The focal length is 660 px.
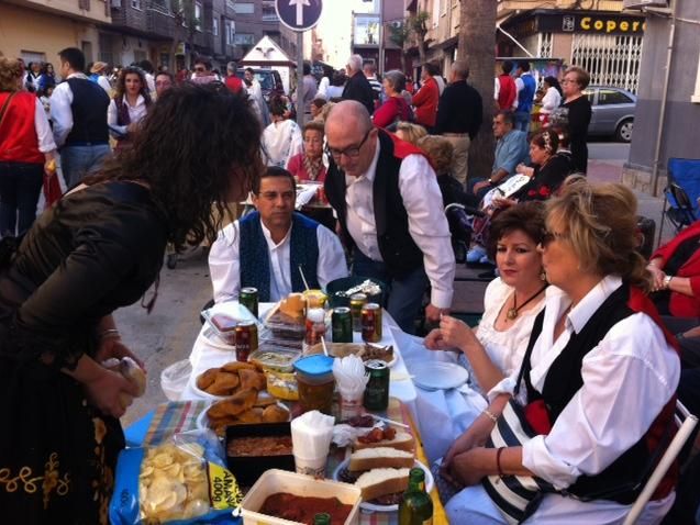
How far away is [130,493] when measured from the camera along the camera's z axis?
1.58 metres

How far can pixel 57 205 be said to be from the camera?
1.69 m

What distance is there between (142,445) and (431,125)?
9.49m

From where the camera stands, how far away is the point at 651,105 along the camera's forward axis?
409 inches

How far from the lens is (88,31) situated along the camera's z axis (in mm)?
29150

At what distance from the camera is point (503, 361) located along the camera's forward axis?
290 centimetres

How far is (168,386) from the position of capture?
2.77 meters

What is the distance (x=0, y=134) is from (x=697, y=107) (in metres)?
8.75

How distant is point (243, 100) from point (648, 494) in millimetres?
1618

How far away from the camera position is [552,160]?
5706 millimetres

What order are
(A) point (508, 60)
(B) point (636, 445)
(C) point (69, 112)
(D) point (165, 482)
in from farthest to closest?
1. (A) point (508, 60)
2. (C) point (69, 112)
3. (B) point (636, 445)
4. (D) point (165, 482)

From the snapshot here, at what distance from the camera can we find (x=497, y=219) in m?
3.06

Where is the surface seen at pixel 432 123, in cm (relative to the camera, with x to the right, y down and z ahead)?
(135, -228, 1084)

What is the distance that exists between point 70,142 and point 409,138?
3809 millimetres

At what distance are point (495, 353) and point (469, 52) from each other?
670cm

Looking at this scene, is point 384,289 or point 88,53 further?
point 88,53

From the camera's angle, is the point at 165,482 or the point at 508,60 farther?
the point at 508,60

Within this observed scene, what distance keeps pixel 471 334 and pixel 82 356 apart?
1.65 meters

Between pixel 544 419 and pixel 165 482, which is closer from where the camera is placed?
pixel 165 482

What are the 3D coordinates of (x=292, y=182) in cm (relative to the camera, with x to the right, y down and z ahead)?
(-32, -45, 370)

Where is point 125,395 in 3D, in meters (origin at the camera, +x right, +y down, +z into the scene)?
(-0.64, 0.38, 1.90)

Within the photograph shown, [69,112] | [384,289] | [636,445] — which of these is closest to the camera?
[636,445]

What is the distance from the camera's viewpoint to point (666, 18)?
982 centimetres
